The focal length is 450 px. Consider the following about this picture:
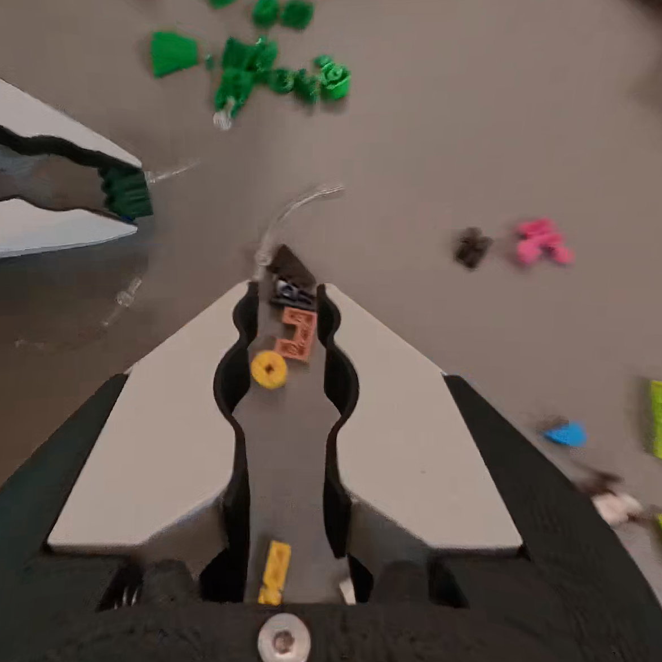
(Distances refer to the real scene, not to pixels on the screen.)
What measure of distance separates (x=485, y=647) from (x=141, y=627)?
0.04 metres

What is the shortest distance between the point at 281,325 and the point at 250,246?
46mm

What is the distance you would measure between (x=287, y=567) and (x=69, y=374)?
0.14m

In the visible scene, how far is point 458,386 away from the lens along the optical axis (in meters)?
0.10

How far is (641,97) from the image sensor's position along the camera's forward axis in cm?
26.3

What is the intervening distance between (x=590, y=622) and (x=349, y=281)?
0.599 ft

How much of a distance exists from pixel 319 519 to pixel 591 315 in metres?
0.16

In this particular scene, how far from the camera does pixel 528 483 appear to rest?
0.08m

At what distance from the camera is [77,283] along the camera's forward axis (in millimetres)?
224

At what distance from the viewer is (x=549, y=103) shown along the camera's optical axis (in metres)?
0.26

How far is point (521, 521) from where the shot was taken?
70 mm

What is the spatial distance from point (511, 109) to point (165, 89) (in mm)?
196

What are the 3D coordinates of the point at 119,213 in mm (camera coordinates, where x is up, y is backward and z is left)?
(55, -201, 99)

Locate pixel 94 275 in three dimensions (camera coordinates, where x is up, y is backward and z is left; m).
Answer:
(0.029, -0.225, 0.125)

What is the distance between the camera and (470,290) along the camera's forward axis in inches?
9.05

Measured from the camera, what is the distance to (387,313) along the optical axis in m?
0.23

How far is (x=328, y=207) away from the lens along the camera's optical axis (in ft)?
0.79

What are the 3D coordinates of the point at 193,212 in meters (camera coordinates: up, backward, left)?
(0.064, -0.237, 0.076)
